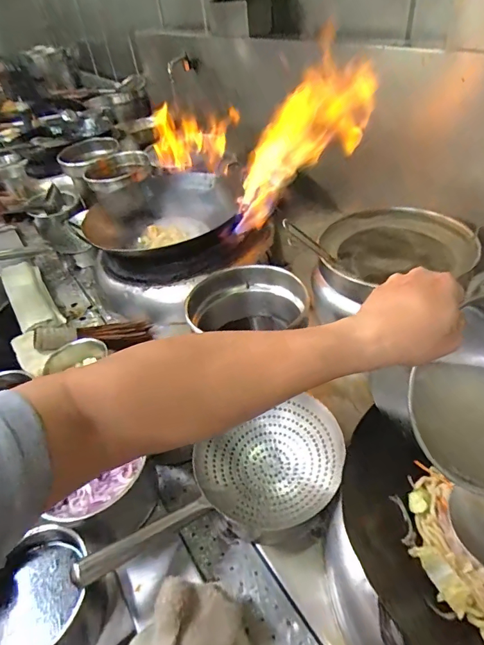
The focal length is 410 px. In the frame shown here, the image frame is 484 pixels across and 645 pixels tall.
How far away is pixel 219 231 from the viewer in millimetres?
953

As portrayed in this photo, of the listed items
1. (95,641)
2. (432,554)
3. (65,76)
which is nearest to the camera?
(432,554)

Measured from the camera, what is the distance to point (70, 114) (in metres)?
1.573

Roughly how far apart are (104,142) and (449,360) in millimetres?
1087

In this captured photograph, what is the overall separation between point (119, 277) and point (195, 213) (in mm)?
300

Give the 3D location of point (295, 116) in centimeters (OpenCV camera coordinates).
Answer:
(10.8, -41.6, 83.4)

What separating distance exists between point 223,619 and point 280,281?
1.819 ft

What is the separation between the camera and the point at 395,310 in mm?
337

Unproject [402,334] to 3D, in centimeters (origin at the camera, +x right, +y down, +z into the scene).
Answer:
(12.6, 0.9, 32.4)

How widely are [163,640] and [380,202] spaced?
1.107 meters

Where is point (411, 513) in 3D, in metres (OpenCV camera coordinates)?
(0.206, 0.232, 0.502)

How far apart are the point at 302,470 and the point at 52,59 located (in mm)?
1856

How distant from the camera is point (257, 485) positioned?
64.5 centimetres

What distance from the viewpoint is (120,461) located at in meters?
0.293

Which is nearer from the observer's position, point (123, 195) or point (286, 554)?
point (286, 554)

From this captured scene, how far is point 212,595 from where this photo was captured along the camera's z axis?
492 millimetres

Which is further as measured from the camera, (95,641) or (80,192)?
(80,192)

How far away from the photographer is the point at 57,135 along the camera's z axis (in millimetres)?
1364

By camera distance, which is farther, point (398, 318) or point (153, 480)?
point (153, 480)

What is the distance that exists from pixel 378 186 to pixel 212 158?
0.461 meters

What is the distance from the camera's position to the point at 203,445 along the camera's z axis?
0.659 m

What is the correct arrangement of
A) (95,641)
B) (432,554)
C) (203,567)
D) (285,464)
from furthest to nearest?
(285,464)
(203,567)
(95,641)
(432,554)

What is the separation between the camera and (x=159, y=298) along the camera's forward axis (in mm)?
961
